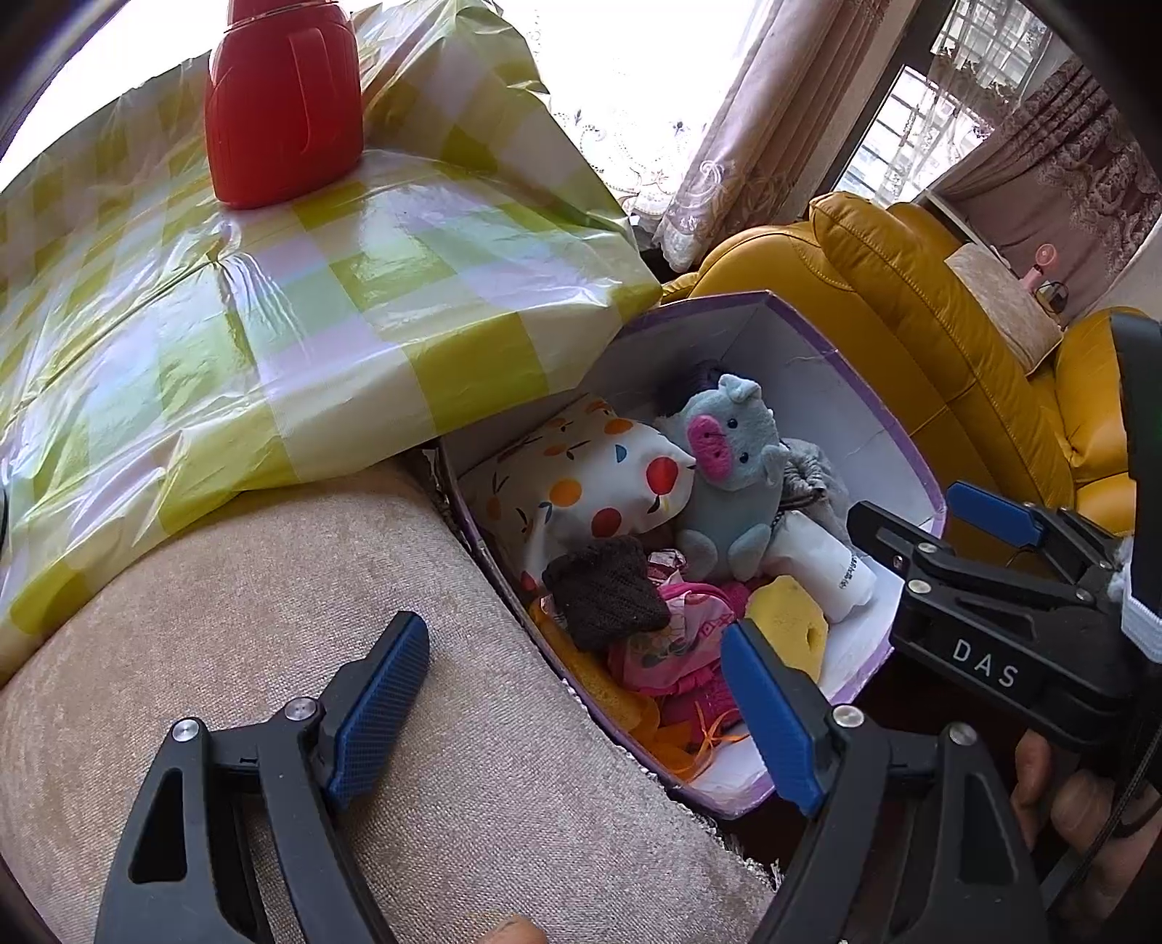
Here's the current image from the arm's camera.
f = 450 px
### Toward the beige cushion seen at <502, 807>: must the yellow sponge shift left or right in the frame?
left

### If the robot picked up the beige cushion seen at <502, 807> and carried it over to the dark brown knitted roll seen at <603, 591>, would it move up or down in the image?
up

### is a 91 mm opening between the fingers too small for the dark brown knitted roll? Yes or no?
no

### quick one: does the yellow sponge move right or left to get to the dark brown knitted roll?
left

